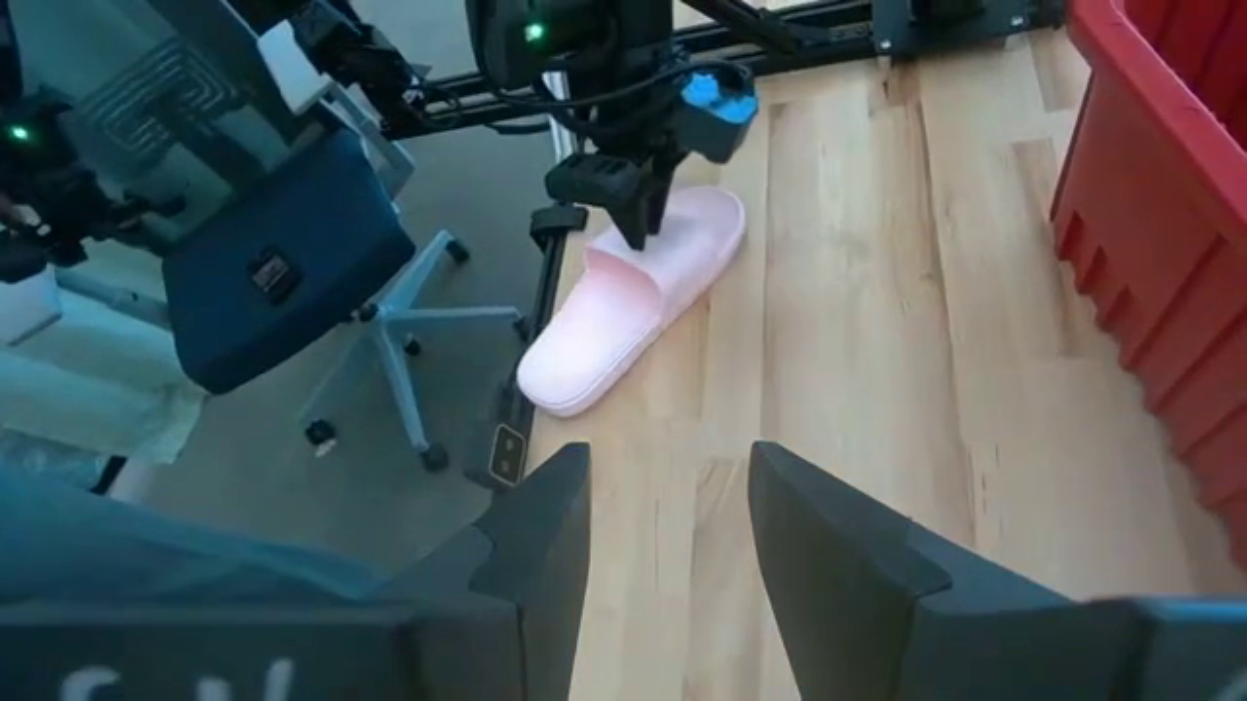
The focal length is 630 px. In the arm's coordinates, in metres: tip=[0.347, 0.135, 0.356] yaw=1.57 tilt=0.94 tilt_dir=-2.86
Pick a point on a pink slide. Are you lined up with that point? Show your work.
Pink slide: at (638, 289)
Going straight down, the gripper lands at: (833, 649)
Offset right in the picture ~ -0.114 m
Offset up in the picture ~ 0.283 m
Picture right, in the arm's axes = (cos(yaw), sin(yaw)) = (cos(1.57), sin(1.57)) = (0.001, 1.000)
Picture up, in the arm's axes = (-sin(yaw), cos(yaw)) = (-1.000, 0.001)
Move = offset right * picture right + offset up * picture up = -0.114 * (0.001, 1.000) + 0.283 * (-1.000, 0.001) = (-0.283, -0.114) m
New position = tip + move = (0.347, 0.135) + (-0.283, -0.114) = (0.064, 0.021) m
Length of the move = sqrt((-0.283)**2 + (-0.114)**2) = 0.305 m
Lined up (within 0.02 m)? 0.305 >= 0.02, so no
